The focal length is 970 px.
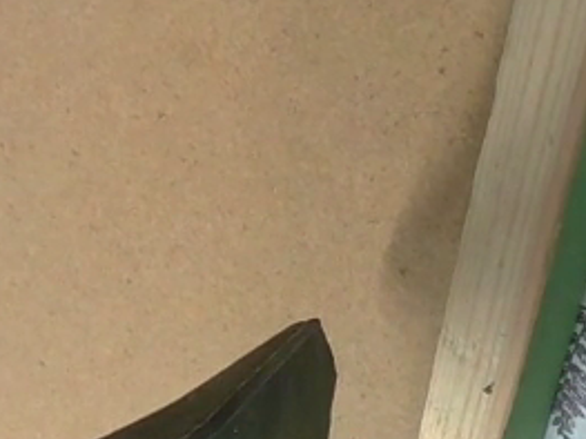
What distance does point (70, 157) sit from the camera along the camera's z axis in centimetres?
21.6

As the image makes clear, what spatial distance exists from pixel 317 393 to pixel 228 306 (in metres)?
0.058

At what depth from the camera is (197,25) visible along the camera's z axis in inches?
7.13

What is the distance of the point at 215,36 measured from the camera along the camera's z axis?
0.588 ft

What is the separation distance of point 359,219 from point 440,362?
0.093ft

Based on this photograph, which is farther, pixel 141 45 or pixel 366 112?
pixel 141 45

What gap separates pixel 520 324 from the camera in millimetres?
151

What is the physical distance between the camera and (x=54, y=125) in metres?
0.216

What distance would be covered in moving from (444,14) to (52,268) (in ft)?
0.392

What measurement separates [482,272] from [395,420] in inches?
1.49

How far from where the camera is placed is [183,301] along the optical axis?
0.205 m

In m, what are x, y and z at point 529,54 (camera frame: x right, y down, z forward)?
(0.035, -0.024, 0.138)

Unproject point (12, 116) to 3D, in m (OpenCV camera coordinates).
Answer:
(-0.057, -0.022, 0.224)

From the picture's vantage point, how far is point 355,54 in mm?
160

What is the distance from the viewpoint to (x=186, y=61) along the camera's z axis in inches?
7.32

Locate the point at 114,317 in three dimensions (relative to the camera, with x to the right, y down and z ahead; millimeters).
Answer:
(-36, 21, 222)

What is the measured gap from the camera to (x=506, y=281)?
151mm

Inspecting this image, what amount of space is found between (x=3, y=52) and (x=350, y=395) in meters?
0.104

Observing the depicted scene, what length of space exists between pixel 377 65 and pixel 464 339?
0.047m
